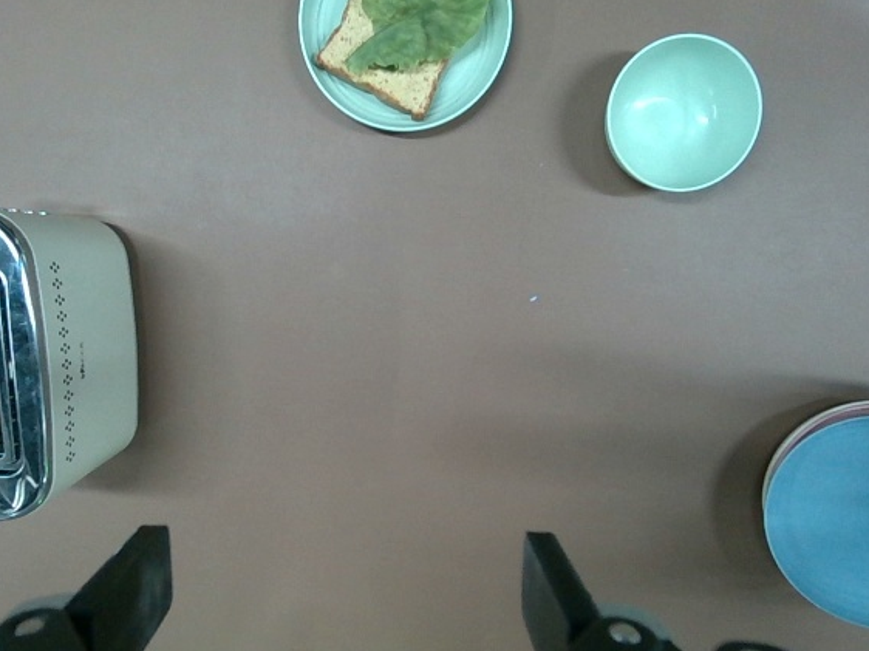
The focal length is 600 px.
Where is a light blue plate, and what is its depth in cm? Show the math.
Position in the image: (818, 481)
Edges: (819, 419), (819, 606)
Span in the image = 606 - 419 = 187 px
Physical span ~ 19.0 cm
Depth = focal length * physical span / span in the image = 600 * 19.0 / 187 = 61.0 cm
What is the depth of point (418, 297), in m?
0.611
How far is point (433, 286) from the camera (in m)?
0.609
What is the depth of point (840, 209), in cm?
58.1
